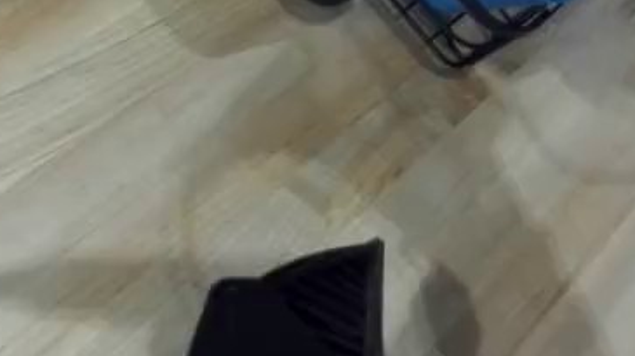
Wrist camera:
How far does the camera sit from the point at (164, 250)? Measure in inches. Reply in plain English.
It's 14.4 inches away.

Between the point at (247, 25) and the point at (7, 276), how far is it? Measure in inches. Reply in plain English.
Roughly 8.0 inches.

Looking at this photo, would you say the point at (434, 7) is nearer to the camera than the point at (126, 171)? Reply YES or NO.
NO

